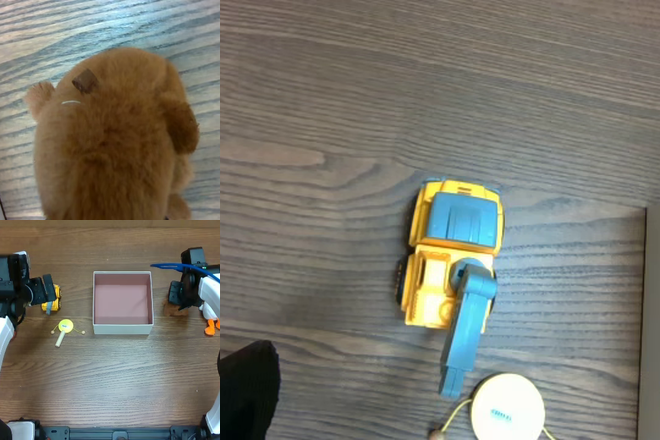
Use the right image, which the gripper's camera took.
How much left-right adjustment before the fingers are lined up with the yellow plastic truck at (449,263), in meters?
The TCP must translate sideways to align with the yellow plastic truck at (449,263), by 0.014 meters to the left.

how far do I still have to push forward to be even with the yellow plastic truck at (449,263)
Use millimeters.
The yellow plastic truck at (449,263) lies ahead of the gripper tips, along the gripper axis, by 118 millimeters.

